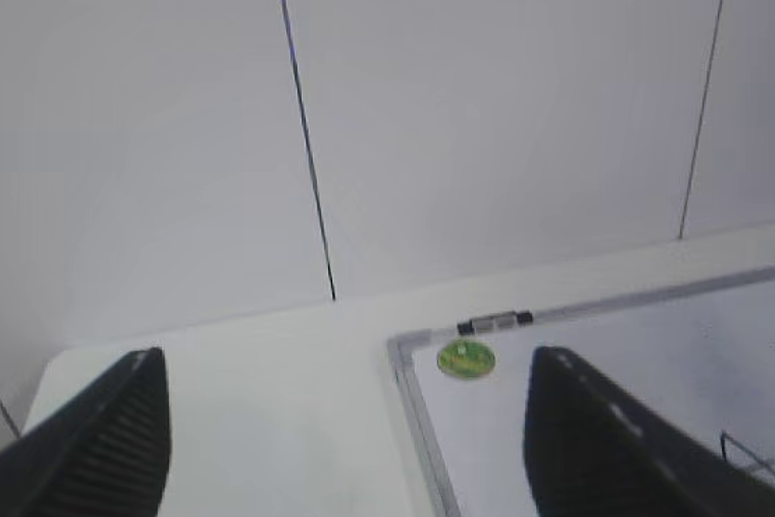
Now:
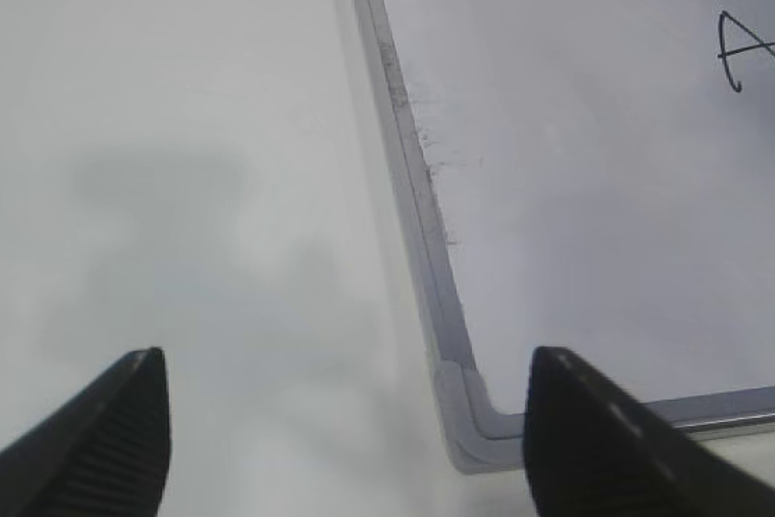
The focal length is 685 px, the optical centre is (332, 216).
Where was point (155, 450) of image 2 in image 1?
on the gripper
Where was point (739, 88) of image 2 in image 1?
hidden
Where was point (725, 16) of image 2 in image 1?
[725, 437]
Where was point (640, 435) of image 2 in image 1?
on the gripper
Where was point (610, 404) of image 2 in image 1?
on the gripper
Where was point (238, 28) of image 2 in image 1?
[322, 481]
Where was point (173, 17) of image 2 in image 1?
[269, 474]
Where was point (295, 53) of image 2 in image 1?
[370, 504]
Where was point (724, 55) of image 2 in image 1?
hidden
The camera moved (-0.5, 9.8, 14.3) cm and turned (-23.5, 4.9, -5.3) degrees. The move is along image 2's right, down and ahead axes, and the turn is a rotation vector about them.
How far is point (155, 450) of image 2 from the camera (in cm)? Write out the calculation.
Same point in image 1: it moves with the camera, so can't triangulate
Depth ~ 11.2 cm
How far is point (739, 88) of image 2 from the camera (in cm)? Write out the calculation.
Same point in image 1: hidden, so can't triangulate
Depth ~ 41.9 cm
